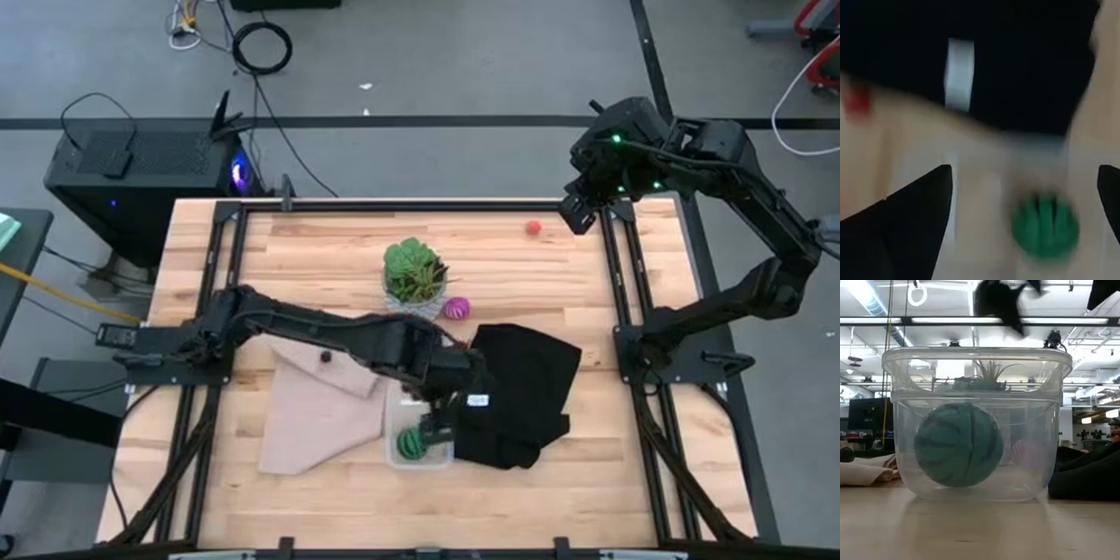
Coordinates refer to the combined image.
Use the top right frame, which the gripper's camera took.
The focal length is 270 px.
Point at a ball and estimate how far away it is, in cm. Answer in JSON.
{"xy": [1044, 224], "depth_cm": 21.9}
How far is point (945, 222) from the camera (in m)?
0.098
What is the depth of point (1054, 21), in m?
0.263
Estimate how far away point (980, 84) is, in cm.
26.2
